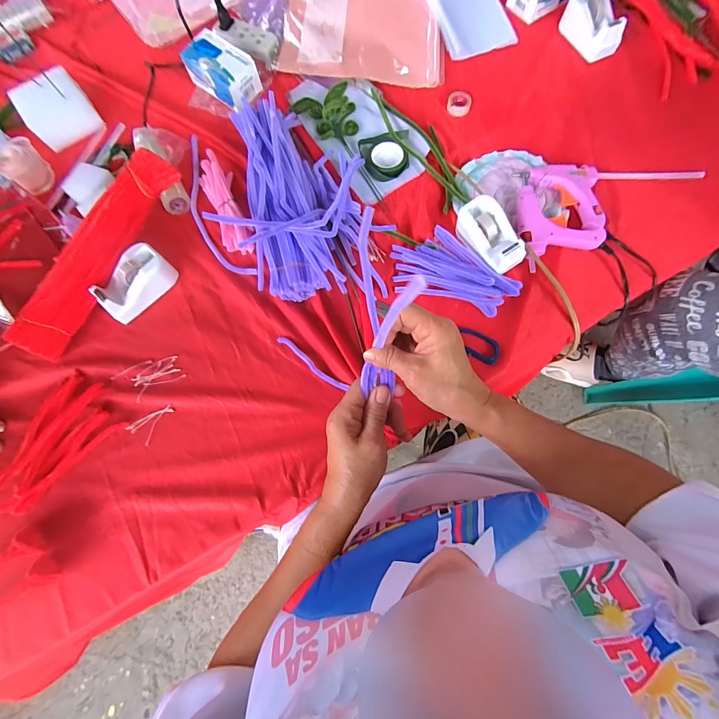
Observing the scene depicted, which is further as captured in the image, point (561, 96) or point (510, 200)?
point (561, 96)

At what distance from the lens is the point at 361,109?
0.551m

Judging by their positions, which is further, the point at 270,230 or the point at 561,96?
the point at 561,96

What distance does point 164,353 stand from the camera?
1.560 ft

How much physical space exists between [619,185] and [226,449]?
693 mm

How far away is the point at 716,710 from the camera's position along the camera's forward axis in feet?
0.364

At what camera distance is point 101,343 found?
464mm

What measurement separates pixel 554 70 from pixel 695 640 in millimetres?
774

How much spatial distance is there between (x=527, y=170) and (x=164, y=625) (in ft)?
4.250

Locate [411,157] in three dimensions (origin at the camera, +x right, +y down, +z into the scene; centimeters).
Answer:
(7.9, -30.8, 51.8)

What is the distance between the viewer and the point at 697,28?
59.1cm

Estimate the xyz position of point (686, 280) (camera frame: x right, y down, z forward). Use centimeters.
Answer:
(46.3, -11.2, 47.9)

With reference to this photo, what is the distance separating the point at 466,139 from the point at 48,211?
0.654m

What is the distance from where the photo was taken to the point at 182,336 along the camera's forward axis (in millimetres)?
473

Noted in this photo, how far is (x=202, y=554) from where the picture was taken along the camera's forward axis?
0.405m

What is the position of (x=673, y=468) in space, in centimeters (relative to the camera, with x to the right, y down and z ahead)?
(82.9, 28.9, 89.6)

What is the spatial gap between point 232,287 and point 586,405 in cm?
96.4

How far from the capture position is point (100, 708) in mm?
870

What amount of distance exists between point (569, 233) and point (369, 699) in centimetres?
54.3

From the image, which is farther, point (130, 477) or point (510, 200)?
point (510, 200)

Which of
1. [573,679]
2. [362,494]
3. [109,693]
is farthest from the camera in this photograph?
[109,693]

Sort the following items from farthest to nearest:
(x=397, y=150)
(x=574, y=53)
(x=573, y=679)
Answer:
(x=574, y=53) > (x=397, y=150) > (x=573, y=679)

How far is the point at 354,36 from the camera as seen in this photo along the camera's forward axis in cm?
59.4
